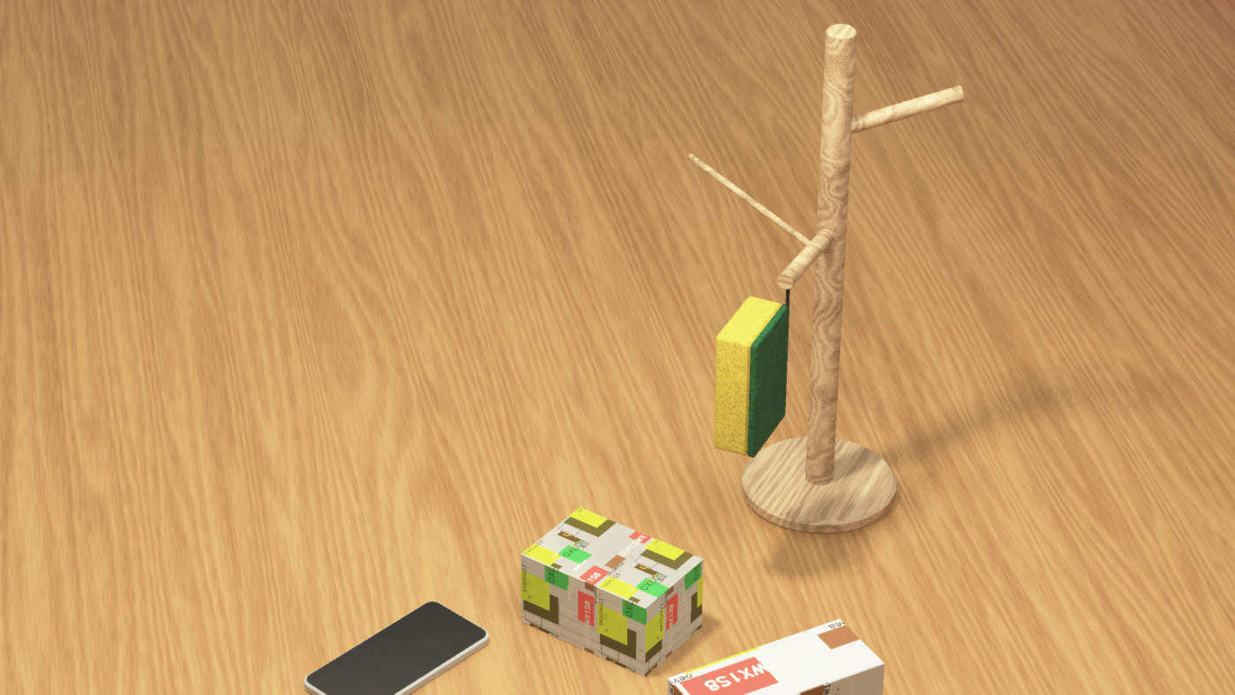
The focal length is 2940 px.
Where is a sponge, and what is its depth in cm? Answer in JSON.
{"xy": [751, 377], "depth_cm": 232.7}
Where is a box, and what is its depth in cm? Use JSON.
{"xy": [611, 591], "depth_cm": 233.1}
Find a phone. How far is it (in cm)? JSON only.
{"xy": [400, 654], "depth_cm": 236.1}
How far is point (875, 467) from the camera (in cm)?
257.8
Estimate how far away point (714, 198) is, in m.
3.014
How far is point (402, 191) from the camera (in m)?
3.024
